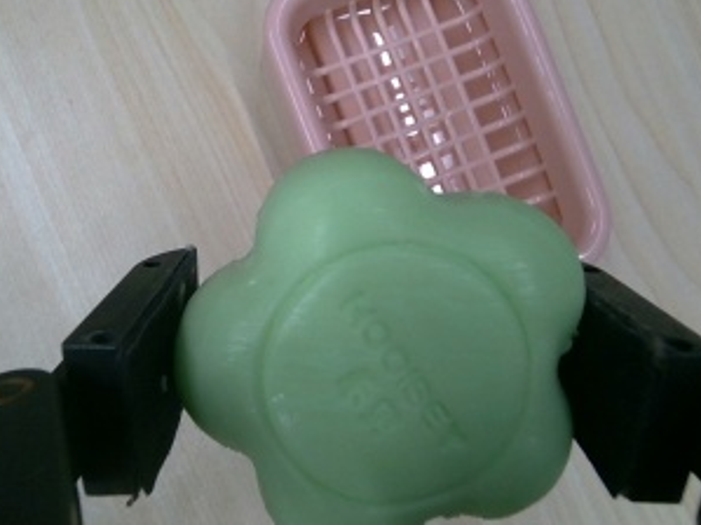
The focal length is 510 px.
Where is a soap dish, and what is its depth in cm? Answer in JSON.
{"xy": [413, 73], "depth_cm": 18.3}
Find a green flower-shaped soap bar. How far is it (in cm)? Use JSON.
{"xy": [376, 338], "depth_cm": 5.9}
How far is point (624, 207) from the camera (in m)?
0.20
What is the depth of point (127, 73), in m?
0.19
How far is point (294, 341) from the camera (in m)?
0.06
